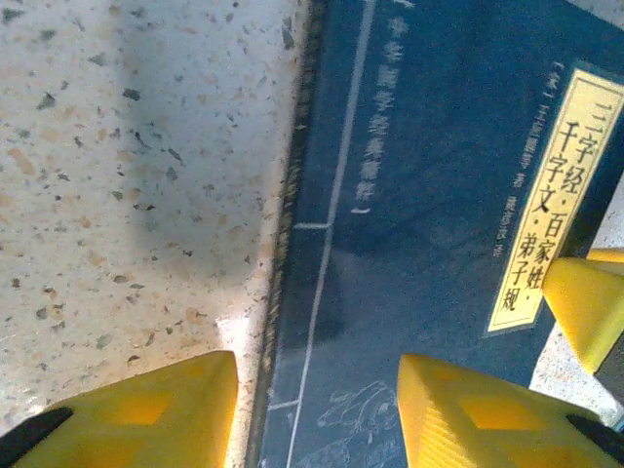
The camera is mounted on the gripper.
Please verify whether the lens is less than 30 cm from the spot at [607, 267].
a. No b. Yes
b. Yes
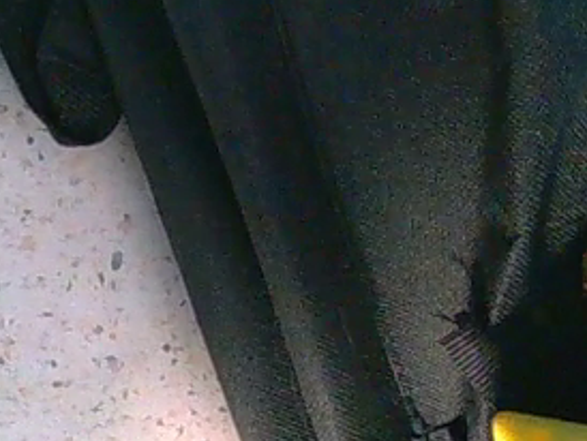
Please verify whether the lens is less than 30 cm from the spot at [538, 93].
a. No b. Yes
b. Yes
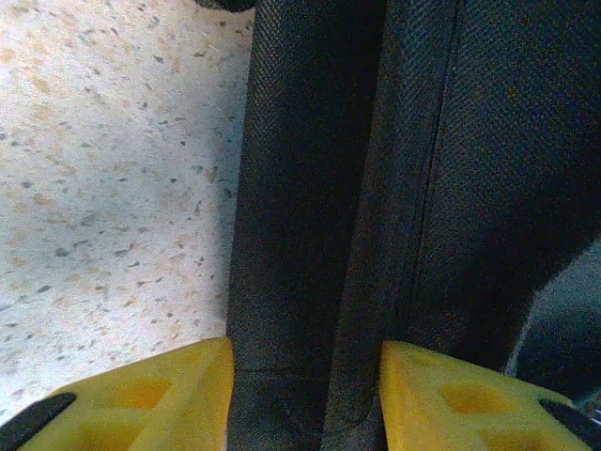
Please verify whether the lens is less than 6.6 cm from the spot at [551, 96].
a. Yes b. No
b. No
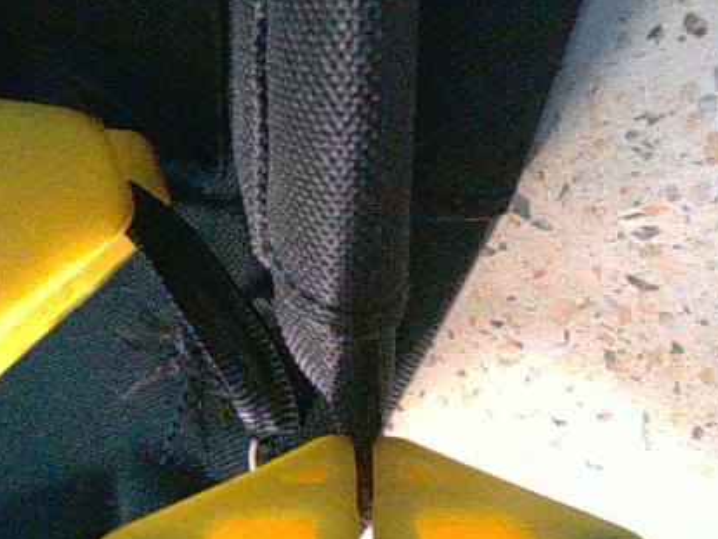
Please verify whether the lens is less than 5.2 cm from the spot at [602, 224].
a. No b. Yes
a. No
